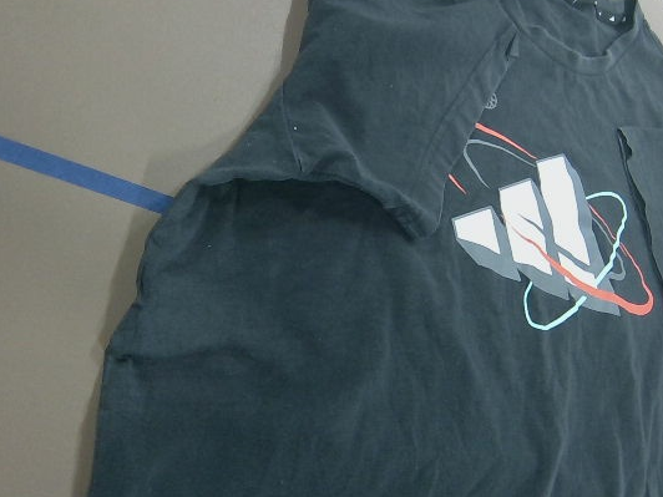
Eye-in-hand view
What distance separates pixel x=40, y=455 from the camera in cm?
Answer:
22.9
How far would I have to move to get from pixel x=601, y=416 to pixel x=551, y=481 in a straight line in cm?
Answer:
7.4
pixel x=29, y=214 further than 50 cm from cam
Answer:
No
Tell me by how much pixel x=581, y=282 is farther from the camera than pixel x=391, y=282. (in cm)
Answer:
9.2
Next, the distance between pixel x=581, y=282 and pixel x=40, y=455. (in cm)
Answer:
35.8
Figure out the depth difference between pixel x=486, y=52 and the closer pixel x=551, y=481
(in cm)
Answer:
5.8
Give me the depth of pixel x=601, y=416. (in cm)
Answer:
40.1
